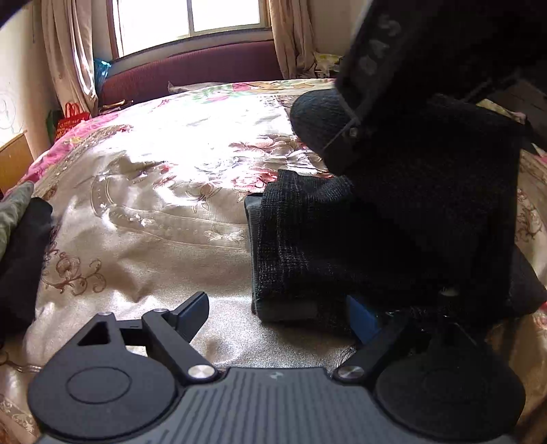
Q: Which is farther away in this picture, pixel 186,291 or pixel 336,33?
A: pixel 336,33
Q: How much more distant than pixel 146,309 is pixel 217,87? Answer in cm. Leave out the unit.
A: 83.0
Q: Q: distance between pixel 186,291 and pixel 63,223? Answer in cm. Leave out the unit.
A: 26.4
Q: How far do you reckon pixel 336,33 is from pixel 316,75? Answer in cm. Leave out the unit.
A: 56.5
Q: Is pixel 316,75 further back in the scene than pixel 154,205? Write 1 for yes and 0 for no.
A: 1
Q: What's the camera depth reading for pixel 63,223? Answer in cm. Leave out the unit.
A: 28.4
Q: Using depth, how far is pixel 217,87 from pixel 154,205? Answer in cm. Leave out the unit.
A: 98.4
